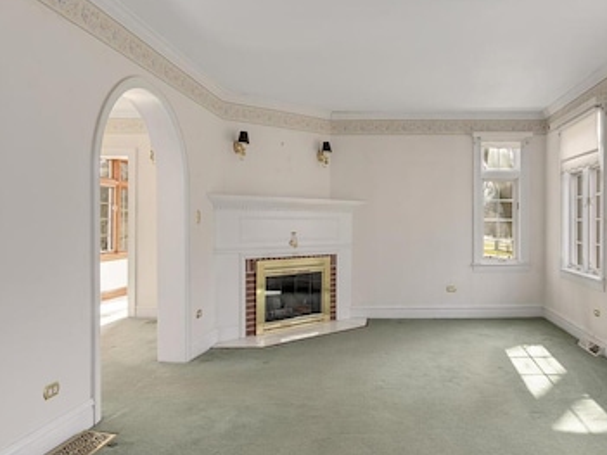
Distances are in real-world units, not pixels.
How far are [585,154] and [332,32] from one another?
9.62ft

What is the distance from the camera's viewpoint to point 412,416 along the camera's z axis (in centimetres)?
318

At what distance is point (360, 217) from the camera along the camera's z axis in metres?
6.36

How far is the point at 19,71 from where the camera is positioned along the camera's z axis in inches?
109

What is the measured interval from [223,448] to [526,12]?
3361 millimetres

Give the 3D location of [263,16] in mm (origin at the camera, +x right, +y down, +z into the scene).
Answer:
(-246, -1490, 3563)

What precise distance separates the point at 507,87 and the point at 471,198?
163cm

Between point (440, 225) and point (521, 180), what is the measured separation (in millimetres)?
1212

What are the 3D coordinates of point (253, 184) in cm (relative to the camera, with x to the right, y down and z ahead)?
(-51, -49, 577)

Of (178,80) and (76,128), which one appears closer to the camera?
(76,128)

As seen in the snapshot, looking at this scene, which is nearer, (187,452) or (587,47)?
(187,452)

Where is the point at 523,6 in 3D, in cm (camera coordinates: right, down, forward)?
(146, -148, 302)

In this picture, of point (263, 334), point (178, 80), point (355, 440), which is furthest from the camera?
point (263, 334)

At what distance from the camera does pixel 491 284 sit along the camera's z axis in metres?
6.05

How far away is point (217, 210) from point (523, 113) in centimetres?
395

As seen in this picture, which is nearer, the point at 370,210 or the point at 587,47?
the point at 587,47

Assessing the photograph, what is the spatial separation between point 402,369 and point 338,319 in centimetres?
207

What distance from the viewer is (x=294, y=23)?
3648 mm

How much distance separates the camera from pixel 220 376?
14.1 ft

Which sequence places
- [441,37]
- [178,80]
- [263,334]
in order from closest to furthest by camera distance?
[441,37], [178,80], [263,334]

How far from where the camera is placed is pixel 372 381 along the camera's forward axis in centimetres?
391

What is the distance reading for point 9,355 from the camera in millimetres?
2764

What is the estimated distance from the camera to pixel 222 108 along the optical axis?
550cm
